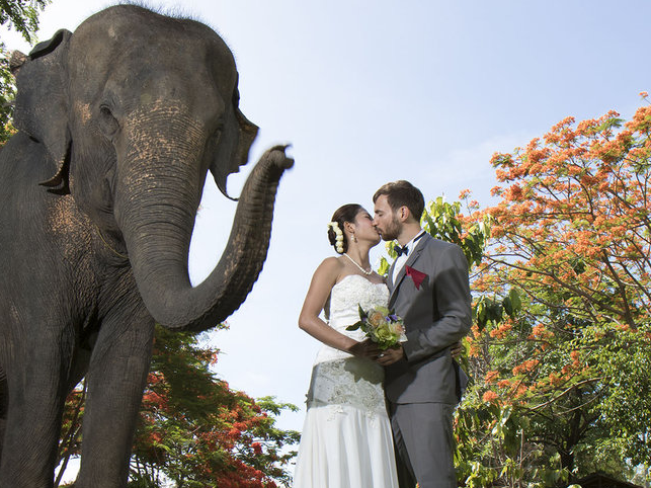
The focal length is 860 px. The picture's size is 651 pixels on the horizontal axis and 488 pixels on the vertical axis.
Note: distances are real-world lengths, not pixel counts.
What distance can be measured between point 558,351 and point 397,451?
18.1m

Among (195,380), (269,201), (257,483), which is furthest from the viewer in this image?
(257,483)

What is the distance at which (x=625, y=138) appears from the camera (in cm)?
2023

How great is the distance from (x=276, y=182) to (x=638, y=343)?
16.6 meters

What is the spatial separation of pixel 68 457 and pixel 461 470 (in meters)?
8.63

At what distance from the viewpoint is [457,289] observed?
436 cm

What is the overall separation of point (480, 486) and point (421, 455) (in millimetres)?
11378

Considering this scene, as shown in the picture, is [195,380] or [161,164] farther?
[195,380]

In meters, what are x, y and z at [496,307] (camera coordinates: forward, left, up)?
(8.99, -1.81, -0.67)

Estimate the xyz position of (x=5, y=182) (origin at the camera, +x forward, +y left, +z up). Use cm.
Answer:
(519, 190, 36)

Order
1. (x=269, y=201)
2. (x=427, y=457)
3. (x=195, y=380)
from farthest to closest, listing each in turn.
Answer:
(x=195, y=380), (x=427, y=457), (x=269, y=201)

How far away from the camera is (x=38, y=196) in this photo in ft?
15.9

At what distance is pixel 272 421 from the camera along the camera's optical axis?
30.6 m

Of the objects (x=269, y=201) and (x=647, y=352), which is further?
(x=647, y=352)

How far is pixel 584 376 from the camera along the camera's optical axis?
810 inches

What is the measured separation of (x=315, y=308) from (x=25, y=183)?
6.16 ft

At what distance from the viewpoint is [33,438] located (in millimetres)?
4411

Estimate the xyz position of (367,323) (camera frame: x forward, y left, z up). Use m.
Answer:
(3.99, -0.20, -0.37)

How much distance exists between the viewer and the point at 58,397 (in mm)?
4543

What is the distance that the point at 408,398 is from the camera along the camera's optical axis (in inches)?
164

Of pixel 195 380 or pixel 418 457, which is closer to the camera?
pixel 418 457

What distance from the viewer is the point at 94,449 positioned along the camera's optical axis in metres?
4.41

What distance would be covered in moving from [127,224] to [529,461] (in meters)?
26.3
